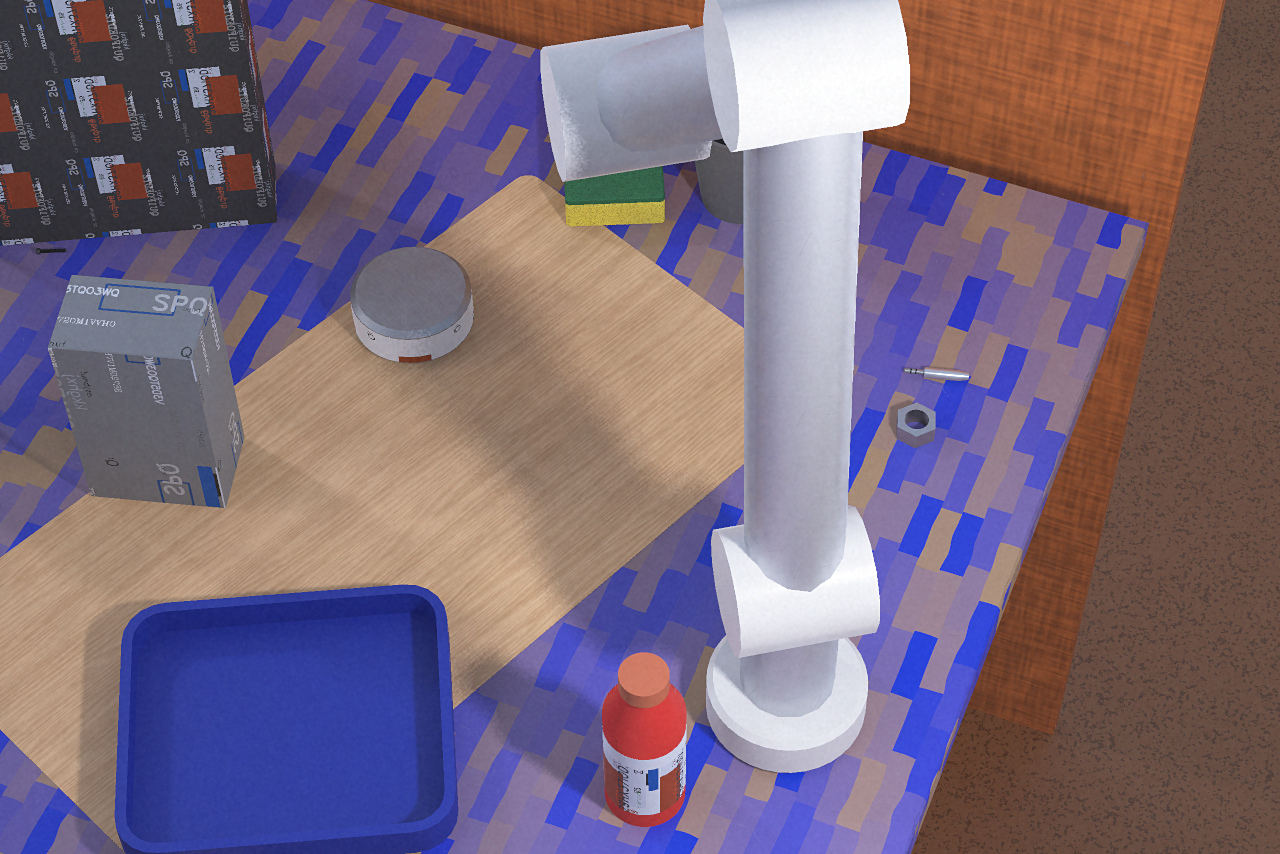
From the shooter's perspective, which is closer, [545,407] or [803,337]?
[803,337]

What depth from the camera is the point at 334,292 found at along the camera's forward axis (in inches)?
73.48

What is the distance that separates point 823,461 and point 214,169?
62.2 cm

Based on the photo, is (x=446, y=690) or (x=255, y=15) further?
(x=255, y=15)

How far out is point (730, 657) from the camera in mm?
1635

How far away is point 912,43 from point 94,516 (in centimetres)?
69.3

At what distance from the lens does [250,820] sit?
160.2 cm

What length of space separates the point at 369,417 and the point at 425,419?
39mm

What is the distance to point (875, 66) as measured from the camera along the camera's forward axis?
1229mm

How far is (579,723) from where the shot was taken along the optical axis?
1647mm

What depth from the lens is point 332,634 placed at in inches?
66.33

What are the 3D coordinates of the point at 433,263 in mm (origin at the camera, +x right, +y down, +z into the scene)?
(-146, -115, 1836)

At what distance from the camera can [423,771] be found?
1.622 metres

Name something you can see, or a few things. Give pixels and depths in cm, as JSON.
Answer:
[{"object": "box", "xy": [148, 390], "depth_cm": 165.4}, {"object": "plug", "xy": [940, 373], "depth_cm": 180.9}]

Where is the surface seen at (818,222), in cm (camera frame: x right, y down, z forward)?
(8.9, -10.2, 129.8)

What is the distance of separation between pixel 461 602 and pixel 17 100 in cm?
46.5

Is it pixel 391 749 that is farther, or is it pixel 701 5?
pixel 701 5

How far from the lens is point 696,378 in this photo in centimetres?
181.6
